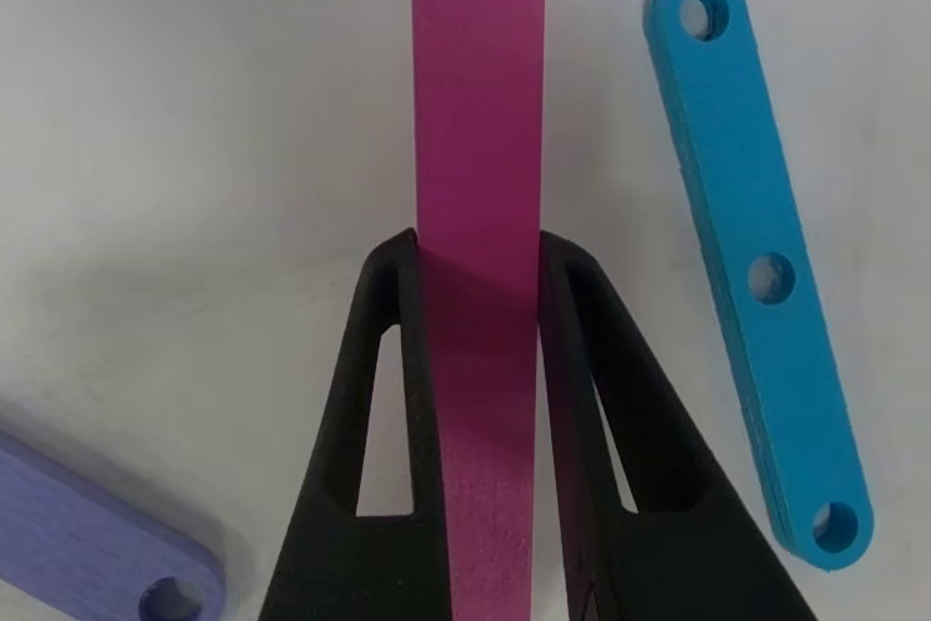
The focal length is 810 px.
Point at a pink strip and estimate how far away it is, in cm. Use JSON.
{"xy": [479, 99], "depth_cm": 10.8}
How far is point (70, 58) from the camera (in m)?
0.134
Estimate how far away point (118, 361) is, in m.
0.136
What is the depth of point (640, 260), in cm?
15.5
